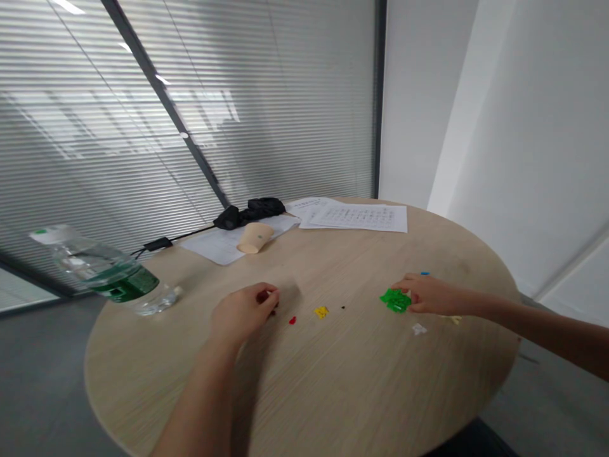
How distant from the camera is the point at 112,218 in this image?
1402 mm

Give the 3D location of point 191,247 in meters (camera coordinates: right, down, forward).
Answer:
(-0.298, 0.070, 0.620)

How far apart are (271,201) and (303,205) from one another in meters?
0.141

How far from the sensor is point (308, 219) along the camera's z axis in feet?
2.243

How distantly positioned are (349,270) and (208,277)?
0.998ft

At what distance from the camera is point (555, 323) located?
0.164 metres

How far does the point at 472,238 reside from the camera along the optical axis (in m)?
0.456

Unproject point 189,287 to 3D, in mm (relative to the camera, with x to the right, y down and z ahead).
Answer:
(-226, 159, 463)

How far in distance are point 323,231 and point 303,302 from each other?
0.287 meters

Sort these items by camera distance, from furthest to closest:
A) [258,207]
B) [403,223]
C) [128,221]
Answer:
1. [128,221]
2. [258,207]
3. [403,223]

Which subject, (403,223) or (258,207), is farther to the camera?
(258,207)

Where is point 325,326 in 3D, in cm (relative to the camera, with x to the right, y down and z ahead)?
(3.5, 20.8, 32.2)

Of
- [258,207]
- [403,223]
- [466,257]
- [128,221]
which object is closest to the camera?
[466,257]

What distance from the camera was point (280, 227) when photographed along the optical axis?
25.71 inches

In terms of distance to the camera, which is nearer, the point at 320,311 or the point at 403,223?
the point at 320,311

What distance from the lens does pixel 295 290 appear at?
1.340 ft

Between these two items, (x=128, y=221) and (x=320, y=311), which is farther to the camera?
(x=128, y=221)

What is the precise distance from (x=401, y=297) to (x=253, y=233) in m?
0.398

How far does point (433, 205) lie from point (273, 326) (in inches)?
45.05

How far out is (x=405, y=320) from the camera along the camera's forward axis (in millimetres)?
300

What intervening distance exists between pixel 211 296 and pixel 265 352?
7.17 inches

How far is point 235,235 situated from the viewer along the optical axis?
2.196 feet

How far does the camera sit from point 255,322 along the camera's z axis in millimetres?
286
